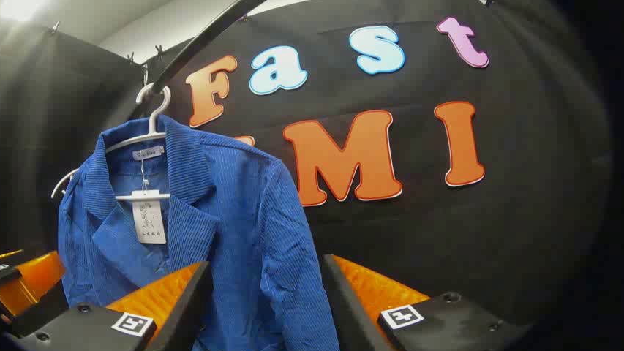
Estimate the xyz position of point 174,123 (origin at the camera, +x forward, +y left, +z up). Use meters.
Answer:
(0.300, 0.204, 0.088)

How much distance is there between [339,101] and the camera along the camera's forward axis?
2.642ft

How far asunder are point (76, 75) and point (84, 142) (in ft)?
1.382

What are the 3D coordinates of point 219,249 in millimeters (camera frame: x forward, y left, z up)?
(291, 122, -119)

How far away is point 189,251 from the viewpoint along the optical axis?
27.7cm

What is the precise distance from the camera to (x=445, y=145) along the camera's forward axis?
72.5 centimetres

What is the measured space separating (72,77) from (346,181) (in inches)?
54.97

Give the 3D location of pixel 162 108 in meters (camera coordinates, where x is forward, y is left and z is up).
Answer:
(0.318, 0.245, 0.127)

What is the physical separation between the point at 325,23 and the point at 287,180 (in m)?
0.894

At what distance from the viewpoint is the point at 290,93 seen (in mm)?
849

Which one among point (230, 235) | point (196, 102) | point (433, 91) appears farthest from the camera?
point (196, 102)

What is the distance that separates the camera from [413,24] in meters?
0.730

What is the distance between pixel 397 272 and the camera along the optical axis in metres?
0.790

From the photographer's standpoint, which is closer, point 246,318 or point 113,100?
point 246,318

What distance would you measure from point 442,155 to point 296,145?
0.531 metres

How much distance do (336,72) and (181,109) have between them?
75.9 centimetres

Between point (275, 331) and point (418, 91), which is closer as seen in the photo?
point (275, 331)

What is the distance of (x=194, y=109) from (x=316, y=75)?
588 mm

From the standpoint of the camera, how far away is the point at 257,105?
0.879 metres

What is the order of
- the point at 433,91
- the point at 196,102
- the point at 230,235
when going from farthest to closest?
the point at 196,102
the point at 433,91
the point at 230,235

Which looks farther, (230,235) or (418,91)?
(418,91)

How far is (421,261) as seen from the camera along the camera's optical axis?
2.517 ft

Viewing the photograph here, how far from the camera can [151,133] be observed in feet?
1.010
